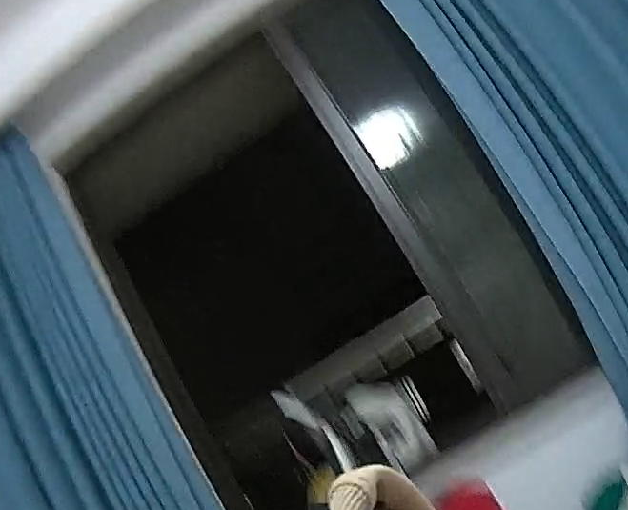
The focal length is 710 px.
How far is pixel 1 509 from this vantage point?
2006mm

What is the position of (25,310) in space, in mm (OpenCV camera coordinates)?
(-907, 152, 2093)

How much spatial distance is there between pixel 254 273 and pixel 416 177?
561 mm

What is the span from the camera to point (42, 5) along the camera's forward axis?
1962 mm

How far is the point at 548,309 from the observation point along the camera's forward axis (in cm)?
180.3

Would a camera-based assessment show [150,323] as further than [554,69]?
Yes

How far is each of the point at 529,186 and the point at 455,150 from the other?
14.09 inches

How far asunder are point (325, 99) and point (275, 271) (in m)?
0.527

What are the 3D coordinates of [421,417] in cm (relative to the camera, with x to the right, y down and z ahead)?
(30.0, 44.7, 191.8)

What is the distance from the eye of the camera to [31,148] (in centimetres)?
221.4

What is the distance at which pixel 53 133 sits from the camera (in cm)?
220.9

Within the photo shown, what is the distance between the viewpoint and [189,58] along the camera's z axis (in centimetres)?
214.7

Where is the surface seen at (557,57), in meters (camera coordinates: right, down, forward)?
(0.604, -0.513, 1.671)

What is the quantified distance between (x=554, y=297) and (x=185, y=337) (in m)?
1.097

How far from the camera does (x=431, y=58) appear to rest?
1.741m

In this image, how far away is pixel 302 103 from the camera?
2.093 meters

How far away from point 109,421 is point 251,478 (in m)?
0.467

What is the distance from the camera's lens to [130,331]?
206.2cm

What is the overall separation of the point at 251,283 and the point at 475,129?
832 millimetres

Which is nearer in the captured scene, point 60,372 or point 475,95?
point 475,95

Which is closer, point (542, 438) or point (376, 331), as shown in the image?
point (542, 438)
